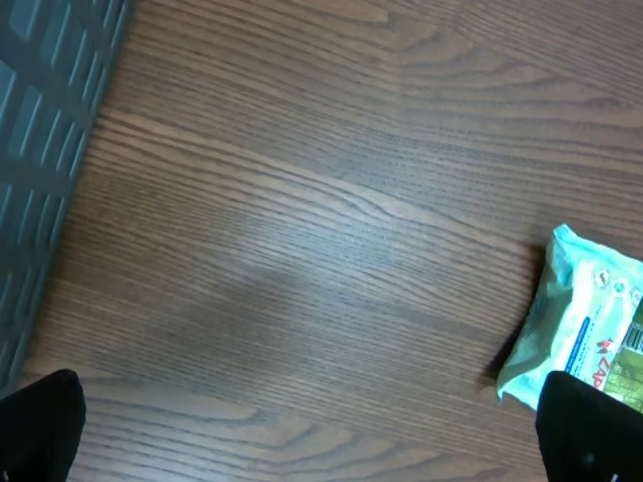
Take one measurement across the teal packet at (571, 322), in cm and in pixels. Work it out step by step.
True span ≈ 11.8 cm
Opposite edges: (533, 408), (606, 246)
Span in the image = √((606 - 533)² + (408 - 246)²) = 178 px
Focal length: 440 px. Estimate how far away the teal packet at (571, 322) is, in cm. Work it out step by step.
Depth = focal length × true span / span in the image = 440 × 11.8 / 178 = 29.2 cm
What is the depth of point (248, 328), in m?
0.286
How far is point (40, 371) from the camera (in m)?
0.271
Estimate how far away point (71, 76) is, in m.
0.190
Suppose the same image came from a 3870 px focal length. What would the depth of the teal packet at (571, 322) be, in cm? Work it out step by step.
Depth = focal length × true span / span in the image = 3870 × 11.8 / 178 = 256.6 cm
